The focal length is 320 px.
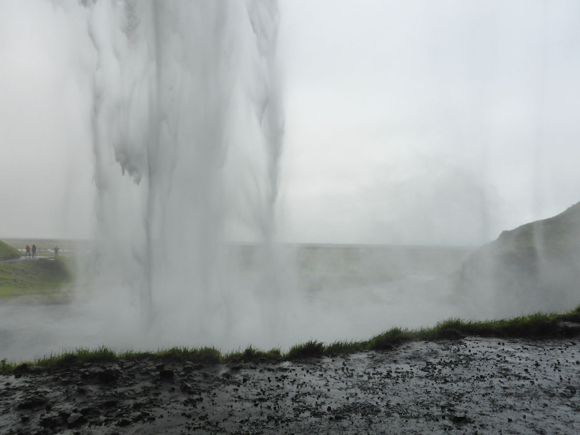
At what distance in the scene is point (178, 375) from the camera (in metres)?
8.01

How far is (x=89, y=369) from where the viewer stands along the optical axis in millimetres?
8178

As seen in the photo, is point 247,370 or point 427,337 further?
point 427,337

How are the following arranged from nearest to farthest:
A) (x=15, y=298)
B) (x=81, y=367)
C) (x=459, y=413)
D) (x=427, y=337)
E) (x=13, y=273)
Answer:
(x=459, y=413)
(x=81, y=367)
(x=427, y=337)
(x=15, y=298)
(x=13, y=273)

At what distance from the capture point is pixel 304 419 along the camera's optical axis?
612 centimetres

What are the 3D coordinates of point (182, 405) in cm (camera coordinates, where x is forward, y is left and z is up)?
(654, 227, -396)

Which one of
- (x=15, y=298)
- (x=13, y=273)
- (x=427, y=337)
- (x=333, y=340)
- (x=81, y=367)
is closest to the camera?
(x=81, y=367)

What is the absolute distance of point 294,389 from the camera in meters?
7.42

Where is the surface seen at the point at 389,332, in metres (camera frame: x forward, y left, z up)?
(11.30, -3.56, -4.14)

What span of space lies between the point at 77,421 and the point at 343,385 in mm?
5607

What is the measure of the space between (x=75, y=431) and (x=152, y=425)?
4.26 ft

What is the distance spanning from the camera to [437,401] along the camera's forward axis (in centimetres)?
679

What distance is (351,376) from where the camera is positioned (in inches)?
322

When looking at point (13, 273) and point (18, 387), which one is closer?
point (18, 387)

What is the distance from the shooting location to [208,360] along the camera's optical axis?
905cm

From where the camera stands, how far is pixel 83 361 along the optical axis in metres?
8.68

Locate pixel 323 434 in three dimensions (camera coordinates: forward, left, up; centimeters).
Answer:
(563, -61, -390)

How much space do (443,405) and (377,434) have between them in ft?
6.40

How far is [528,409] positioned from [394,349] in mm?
4188

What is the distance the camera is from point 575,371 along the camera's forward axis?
8162 mm

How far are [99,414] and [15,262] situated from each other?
41.6 metres

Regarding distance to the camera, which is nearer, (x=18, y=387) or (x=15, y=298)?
(x=18, y=387)

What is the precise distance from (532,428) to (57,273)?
4323 cm
